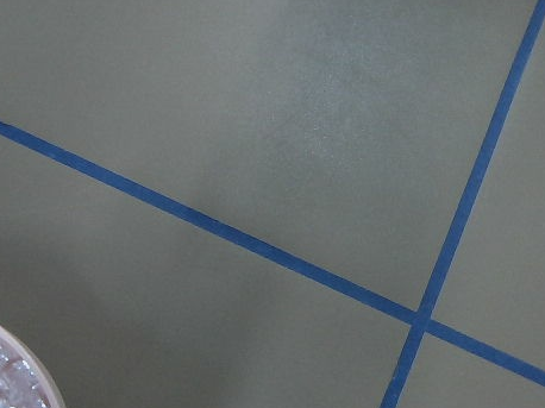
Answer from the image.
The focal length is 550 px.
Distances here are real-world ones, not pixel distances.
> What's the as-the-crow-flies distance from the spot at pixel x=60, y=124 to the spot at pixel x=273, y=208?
~6.7 inches
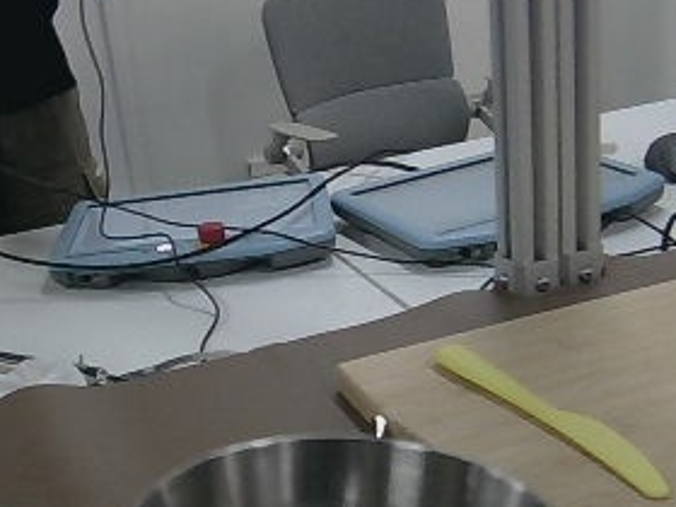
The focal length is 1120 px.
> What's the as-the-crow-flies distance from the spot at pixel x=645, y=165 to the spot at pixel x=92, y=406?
~35.1 inches
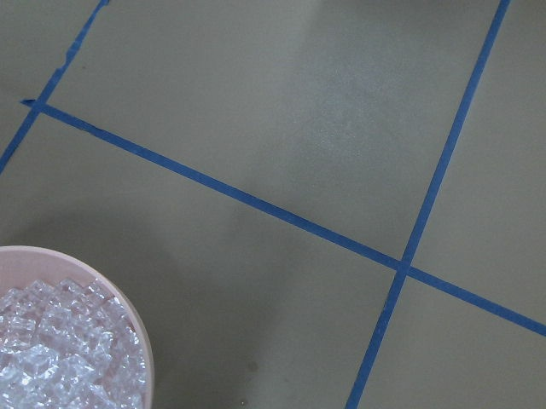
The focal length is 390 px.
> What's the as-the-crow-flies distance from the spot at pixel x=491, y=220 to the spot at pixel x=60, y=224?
~16.7 inches
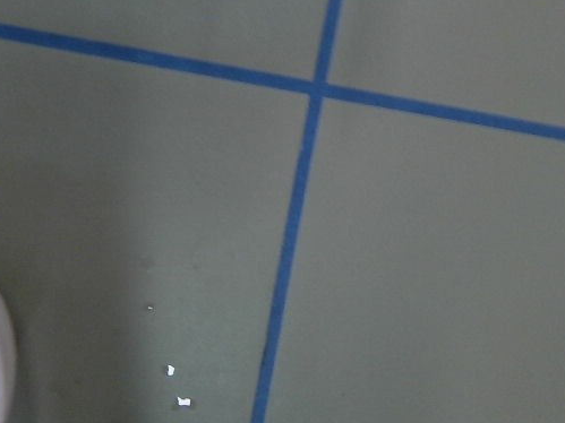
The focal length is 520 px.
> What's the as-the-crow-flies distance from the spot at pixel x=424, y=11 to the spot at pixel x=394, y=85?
~2.2 inches
